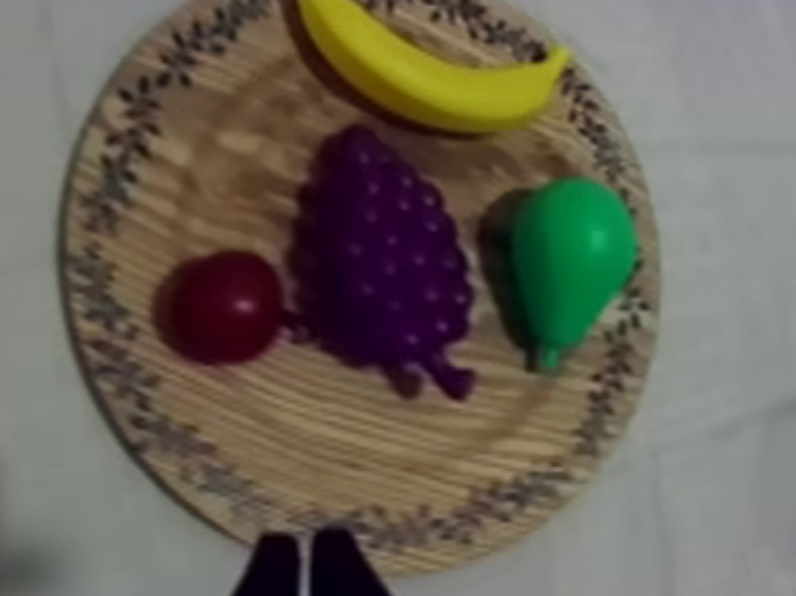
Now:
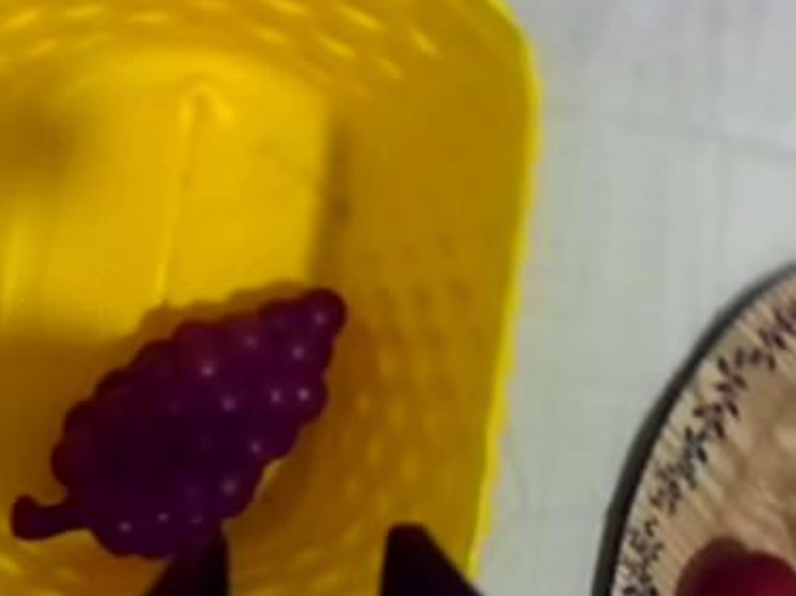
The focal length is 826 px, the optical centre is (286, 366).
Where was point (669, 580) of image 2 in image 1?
[139, 297]
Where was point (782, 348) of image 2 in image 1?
[193, 65]
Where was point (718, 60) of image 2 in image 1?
out of view
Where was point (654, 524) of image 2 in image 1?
[98, 248]
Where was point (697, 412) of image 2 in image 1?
[110, 141]
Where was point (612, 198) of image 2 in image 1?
out of view
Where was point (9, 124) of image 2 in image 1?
out of view
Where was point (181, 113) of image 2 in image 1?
out of view
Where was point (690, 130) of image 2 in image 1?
out of view
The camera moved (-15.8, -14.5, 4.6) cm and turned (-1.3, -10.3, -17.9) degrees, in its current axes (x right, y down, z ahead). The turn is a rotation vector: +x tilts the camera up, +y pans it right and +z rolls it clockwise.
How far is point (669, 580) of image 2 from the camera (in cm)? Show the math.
Match in image 1: (139, 297)
Lens distortion: too large to triangulate
Depth ≈ 32.9 cm
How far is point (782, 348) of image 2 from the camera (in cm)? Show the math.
Match in image 1: (193, 65)
Lens distortion: too large to triangulate
Depth ≈ 33.1 cm
